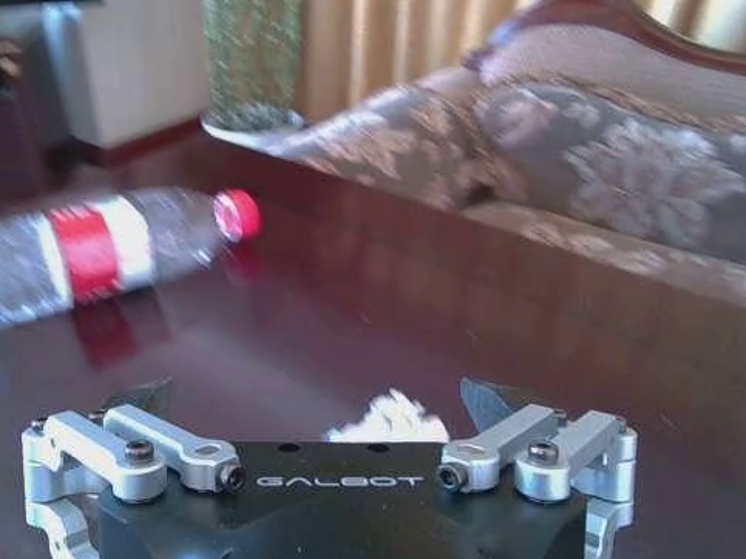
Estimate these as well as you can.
depth of the bottle: 366 mm
depth of the small white scrap: 316 mm
depth of the red cap: 442 mm
the red cap span across: 33 mm
3D distance between the small white scrap near (394,417) and the red cap near (237,209): 196 mm
